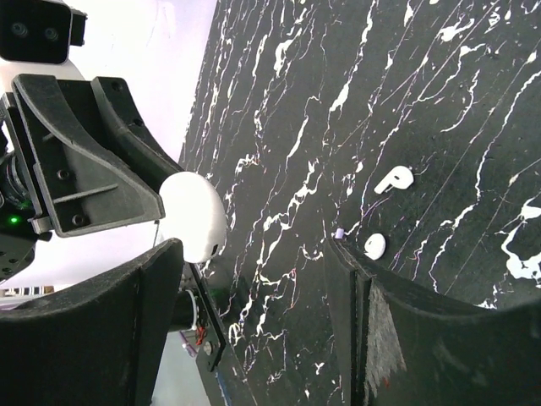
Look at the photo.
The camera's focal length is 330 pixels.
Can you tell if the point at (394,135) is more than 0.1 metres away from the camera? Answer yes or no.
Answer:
yes
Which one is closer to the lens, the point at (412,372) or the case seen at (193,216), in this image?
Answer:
the point at (412,372)
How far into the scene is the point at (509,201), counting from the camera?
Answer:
0.18 metres
